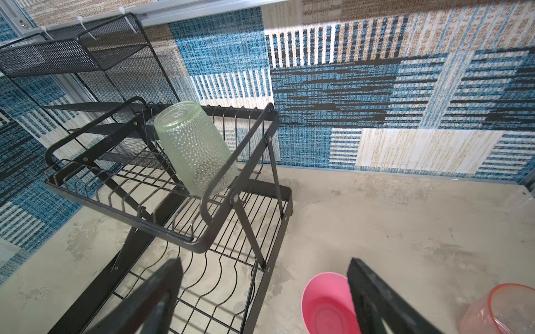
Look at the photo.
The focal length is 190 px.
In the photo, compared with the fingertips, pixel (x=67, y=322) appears lower.
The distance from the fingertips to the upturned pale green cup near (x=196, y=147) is 6.1 inches.
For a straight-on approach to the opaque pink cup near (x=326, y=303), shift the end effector 4.1 inches to the right and 9.5 inches down.
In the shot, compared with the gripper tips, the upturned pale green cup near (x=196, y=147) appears higher.
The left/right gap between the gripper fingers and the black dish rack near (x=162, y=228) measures 3.6 inches to the left.
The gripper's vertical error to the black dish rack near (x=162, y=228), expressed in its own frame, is 1.5 inches down.
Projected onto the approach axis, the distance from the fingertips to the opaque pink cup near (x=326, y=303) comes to 4.6 inches.
